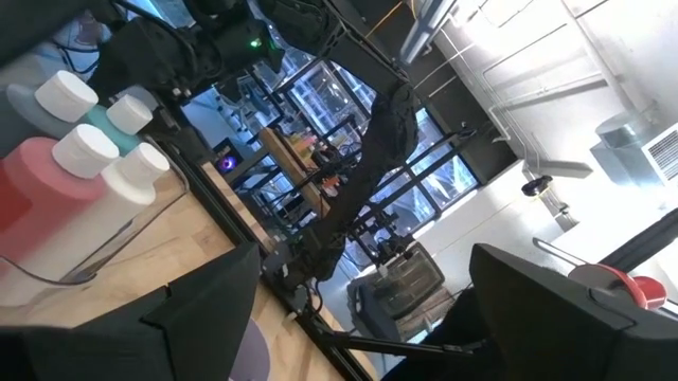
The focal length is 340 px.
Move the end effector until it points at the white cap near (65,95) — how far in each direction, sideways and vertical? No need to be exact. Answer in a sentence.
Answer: The move is 0.19 m to the left and 0.04 m up.
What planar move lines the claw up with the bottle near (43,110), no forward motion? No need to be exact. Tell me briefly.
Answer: Roughly 0.21 m to the left and 0.03 m up.
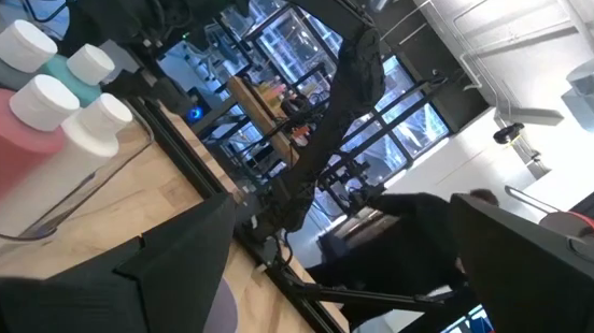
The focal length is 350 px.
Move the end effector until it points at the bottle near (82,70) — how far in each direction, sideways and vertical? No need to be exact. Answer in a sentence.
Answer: The move is 0.20 m to the left and 0.02 m up.
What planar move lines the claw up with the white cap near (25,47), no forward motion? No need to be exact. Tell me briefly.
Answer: Roughly 0.20 m to the left and 0.04 m up.
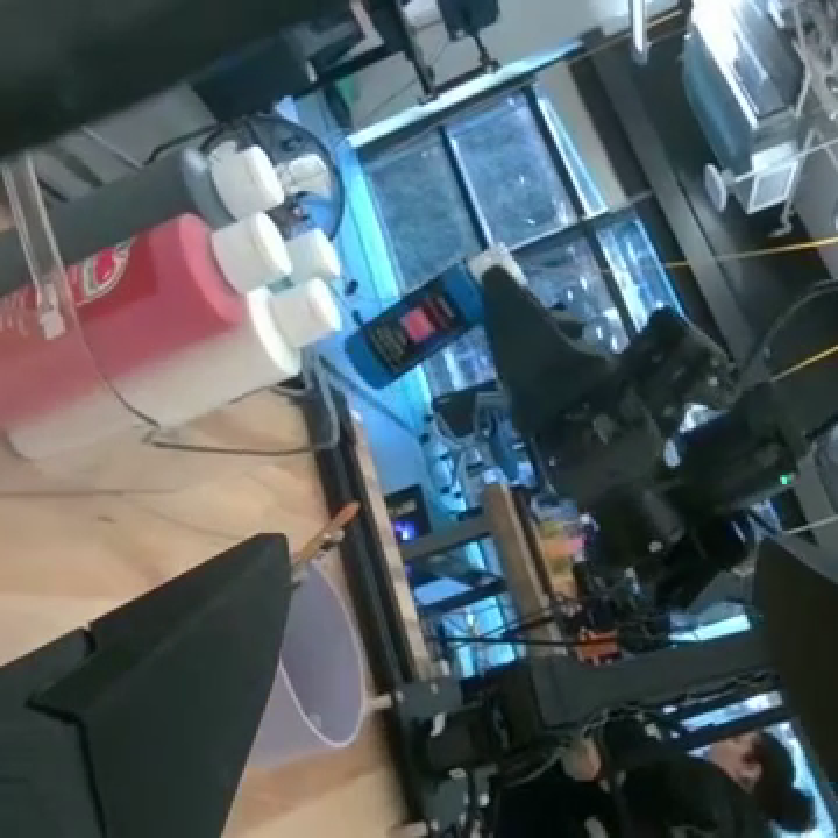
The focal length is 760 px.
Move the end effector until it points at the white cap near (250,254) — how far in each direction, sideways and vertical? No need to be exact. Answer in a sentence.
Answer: The move is 0.10 m to the left and 0.02 m up.
